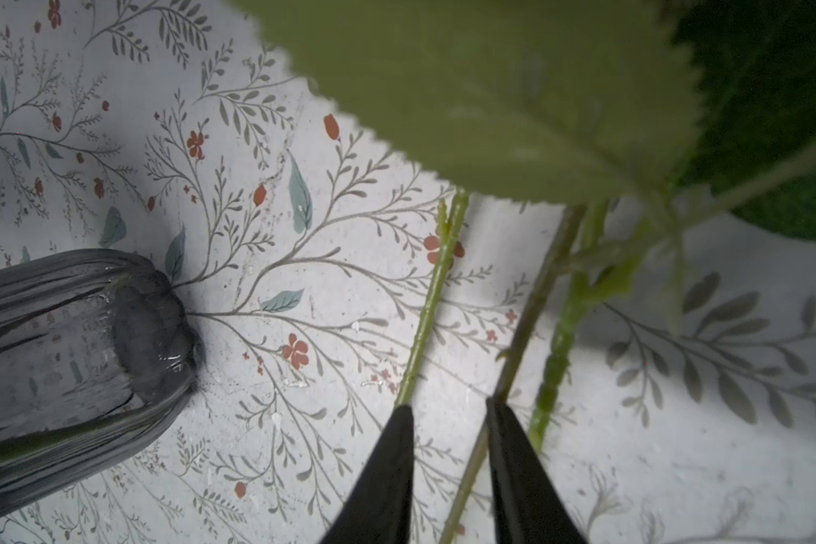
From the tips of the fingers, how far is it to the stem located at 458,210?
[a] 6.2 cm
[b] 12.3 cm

[a] 6.2 cm

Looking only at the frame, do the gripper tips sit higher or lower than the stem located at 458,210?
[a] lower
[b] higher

[a] lower

